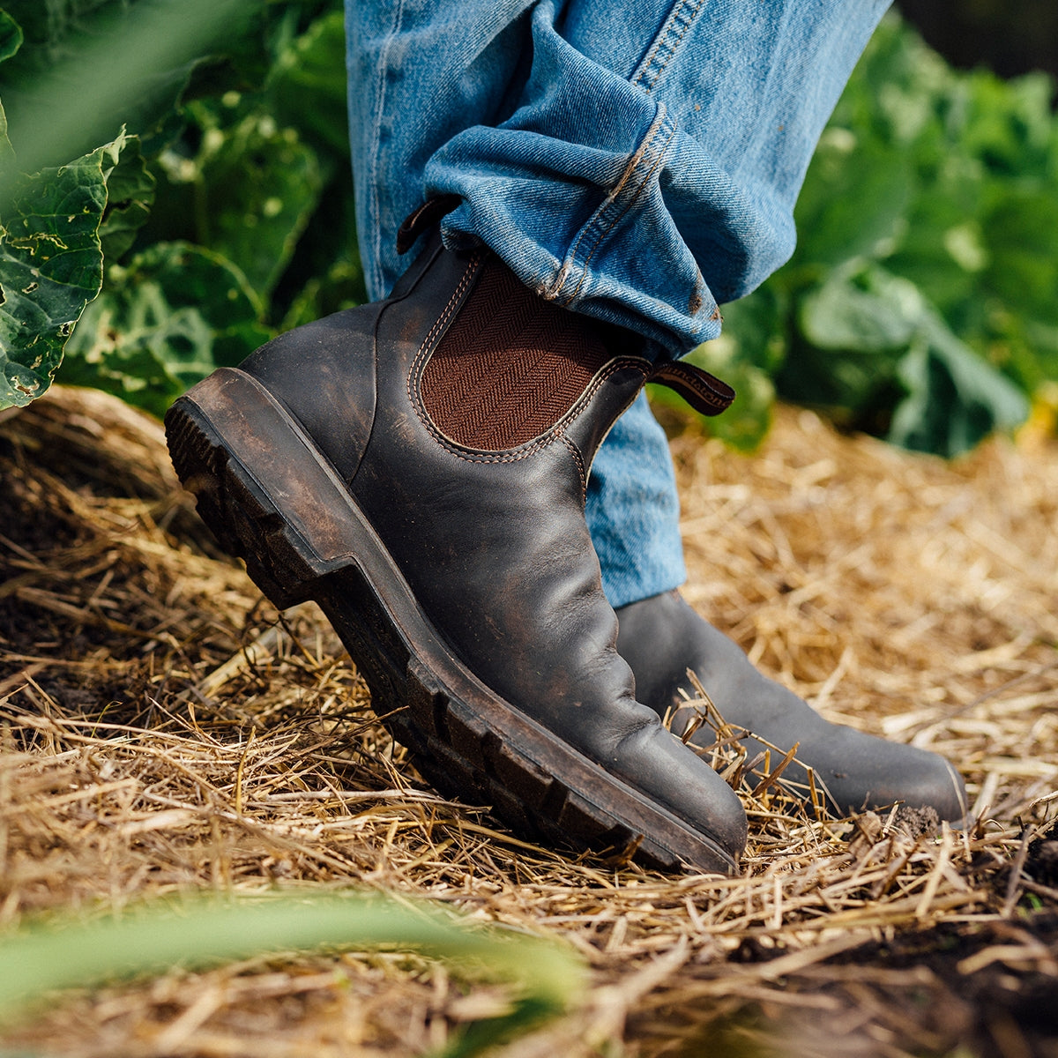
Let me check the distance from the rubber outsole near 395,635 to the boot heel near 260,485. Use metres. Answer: 0.079 m
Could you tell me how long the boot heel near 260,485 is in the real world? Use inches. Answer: 3.6 in
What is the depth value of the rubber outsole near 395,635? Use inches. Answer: 22.2 in
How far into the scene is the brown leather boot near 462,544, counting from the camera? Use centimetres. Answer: 57.2 cm
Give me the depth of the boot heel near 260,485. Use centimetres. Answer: 56.1 cm
